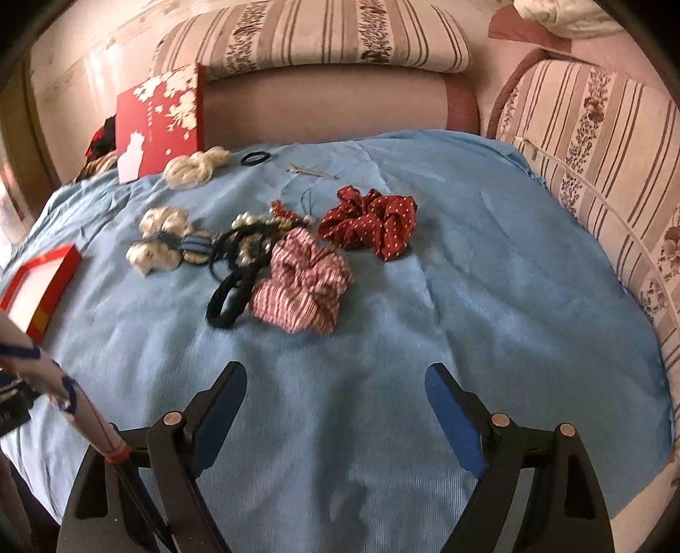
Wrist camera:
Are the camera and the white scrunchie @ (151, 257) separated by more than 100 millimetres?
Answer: Yes.
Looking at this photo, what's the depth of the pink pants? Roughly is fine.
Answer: Not found.
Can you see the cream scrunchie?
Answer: Yes.
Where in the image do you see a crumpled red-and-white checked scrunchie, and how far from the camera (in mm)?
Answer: (304, 282), 189 millimetres
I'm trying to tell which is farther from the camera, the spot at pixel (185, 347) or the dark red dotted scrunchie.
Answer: The dark red dotted scrunchie.
